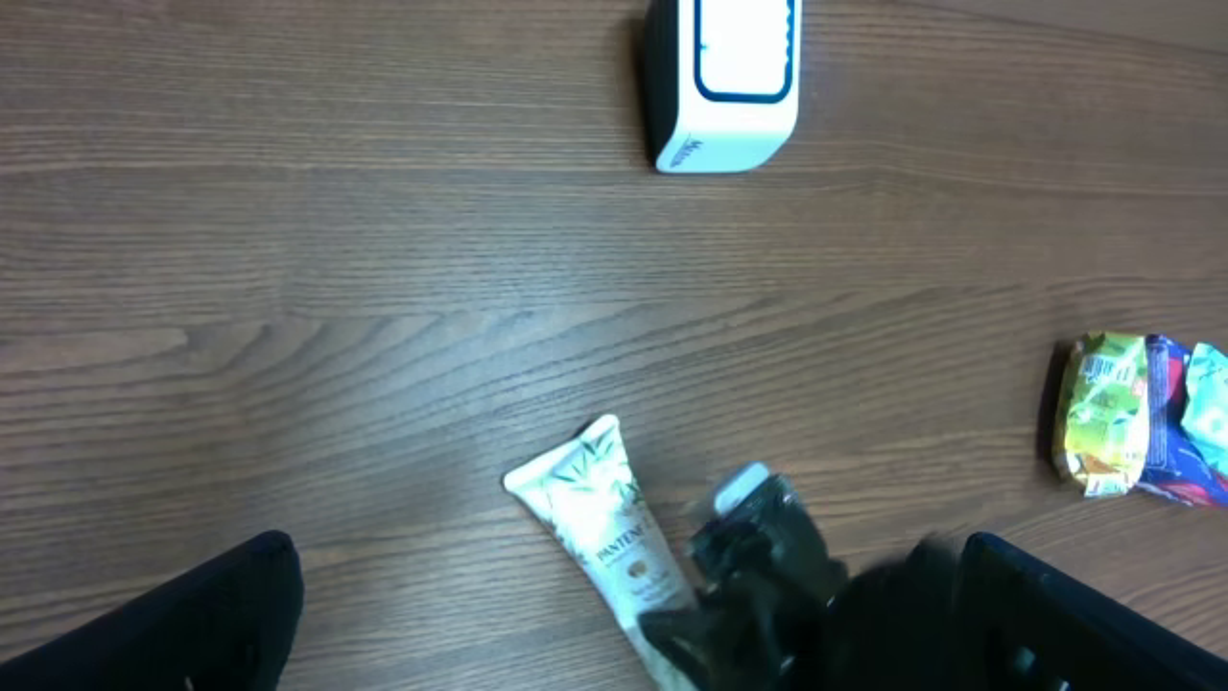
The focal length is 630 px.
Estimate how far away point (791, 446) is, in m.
0.45
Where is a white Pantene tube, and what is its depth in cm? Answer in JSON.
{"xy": [578, 488], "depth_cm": 37.0}
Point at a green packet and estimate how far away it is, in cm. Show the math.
Pixel: (1102, 425)
Edge pixels: (1101, 333), (1101, 496)
Size in pixels = 496 - 333 = 163 px
Actual size ≈ 13.7 cm
Distance = focal length · actual size / size in pixels = 630 · 13.7 / 163 = 53.0 cm
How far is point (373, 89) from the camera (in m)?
0.37
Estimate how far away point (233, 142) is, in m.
0.34
